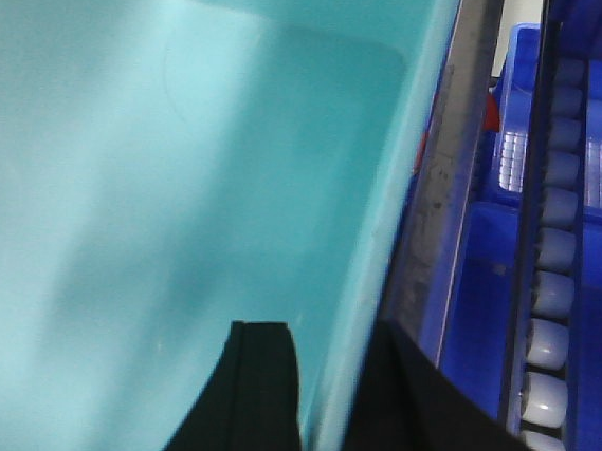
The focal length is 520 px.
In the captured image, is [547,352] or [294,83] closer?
[294,83]

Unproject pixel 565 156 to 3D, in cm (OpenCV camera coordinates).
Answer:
(21.7, -5.7, 42.7)

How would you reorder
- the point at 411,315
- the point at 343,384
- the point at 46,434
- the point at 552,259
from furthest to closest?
the point at 552,259, the point at 411,315, the point at 46,434, the point at 343,384

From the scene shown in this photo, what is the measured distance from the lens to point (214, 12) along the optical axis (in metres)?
0.22

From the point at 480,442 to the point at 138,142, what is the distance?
0.18 meters

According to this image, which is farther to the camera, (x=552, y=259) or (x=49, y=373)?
(x=552, y=259)

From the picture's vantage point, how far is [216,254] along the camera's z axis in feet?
0.70

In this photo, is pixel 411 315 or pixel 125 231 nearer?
pixel 125 231

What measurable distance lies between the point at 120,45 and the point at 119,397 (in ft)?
0.46

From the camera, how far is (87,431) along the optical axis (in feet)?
0.64

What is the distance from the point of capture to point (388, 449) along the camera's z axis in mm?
84

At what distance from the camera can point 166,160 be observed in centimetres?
21.3

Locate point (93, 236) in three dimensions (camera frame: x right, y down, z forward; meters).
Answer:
(-0.083, 0.004, 0.212)

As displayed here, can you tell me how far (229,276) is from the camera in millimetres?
211

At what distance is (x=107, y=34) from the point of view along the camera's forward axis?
8.53 inches

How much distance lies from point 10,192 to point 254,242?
99 mm

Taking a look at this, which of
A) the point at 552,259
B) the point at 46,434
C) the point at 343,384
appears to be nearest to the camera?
the point at 343,384

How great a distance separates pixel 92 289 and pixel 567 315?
0.991 feet

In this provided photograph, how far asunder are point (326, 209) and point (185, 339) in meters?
0.07

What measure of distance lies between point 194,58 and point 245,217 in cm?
6.9

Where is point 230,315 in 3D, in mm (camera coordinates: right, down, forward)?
(-28, 36, 210)

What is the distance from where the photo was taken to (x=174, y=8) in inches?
8.59

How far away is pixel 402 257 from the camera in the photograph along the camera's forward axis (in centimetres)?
30.4
